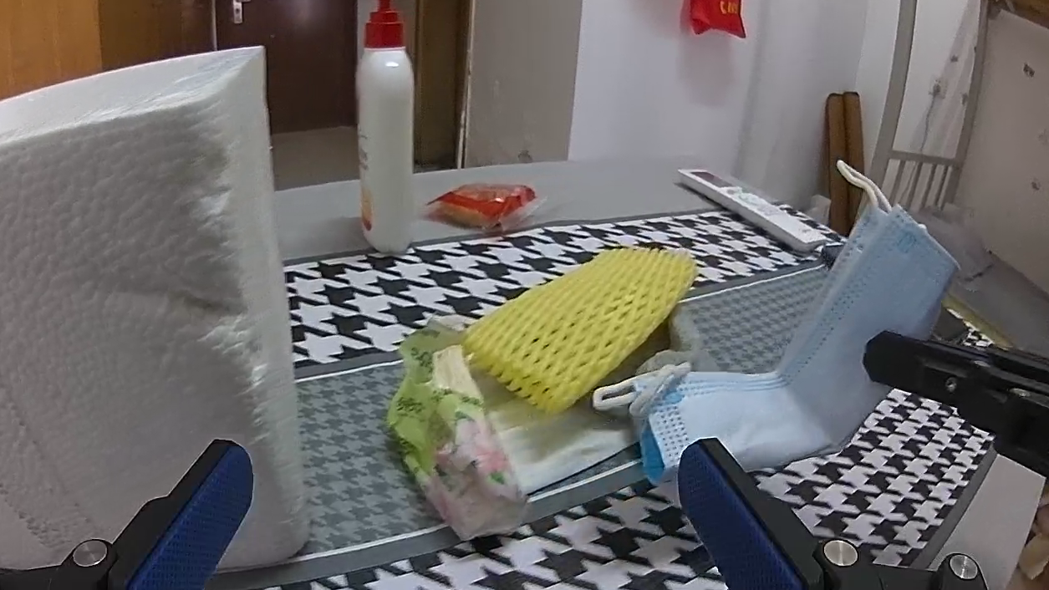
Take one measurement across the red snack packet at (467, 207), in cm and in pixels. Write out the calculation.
True span ≈ 8.4 cm
Opposite edges: (429, 207), (527, 207)
Apparent span = 527 − 429 = 98 px
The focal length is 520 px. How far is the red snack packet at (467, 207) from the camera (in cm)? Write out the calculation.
Distance from the camera = focal length × true span ÷ apparent span = 520 × 8.4 ÷ 98 = 44.6 cm
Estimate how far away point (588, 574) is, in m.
0.17
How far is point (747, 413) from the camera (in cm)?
16.6
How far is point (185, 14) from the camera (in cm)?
201.1
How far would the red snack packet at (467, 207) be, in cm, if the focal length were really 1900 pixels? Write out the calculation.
Distance from the camera = focal length × true span ÷ apparent span = 1900 × 8.4 ÷ 98 = 162.9 cm
